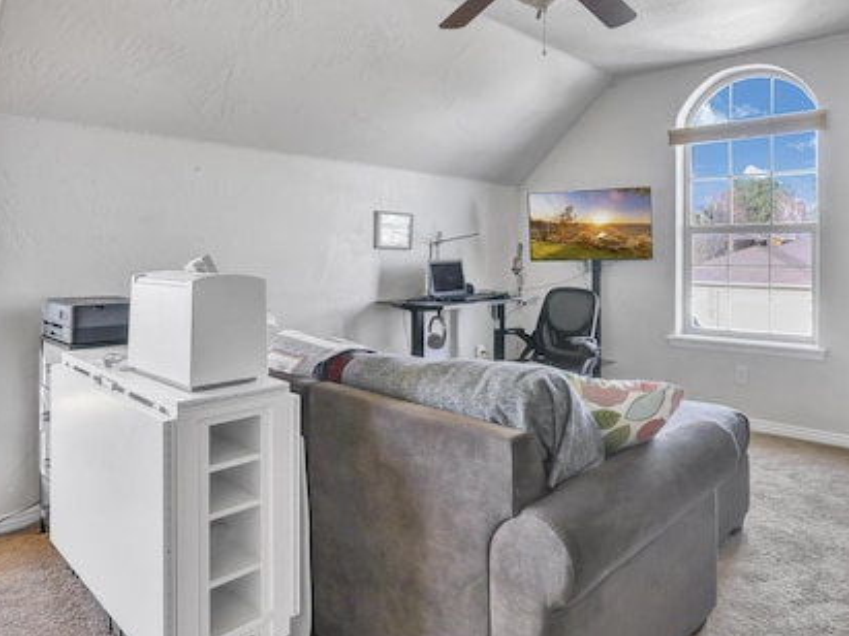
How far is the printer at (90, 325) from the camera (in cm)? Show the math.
Edge pixels: (41, 322), (128, 322)
Actual span: about 34.1 cm
Span in pixels = 128 - 41 = 87 px
Focal length: about 570 px
Distance = focal length * actual span / span in pixels = 570 * 34.1 / 87 = 223.4 cm
